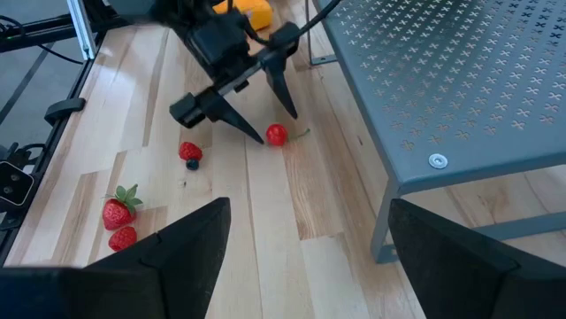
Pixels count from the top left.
Find the depth of the red fruit @ column 276, row 134. Around 34.2cm.
Please report the distance between the lens and pixel column 28, row 22. Around 62.5cm.
Could you check which is nearer to the camera, pixel column 175, row 160 or pixel column 176, row 229? Pixel column 176, row 229.
What distance separates pixel column 357, row 146 from the camera? Around 33.1cm.
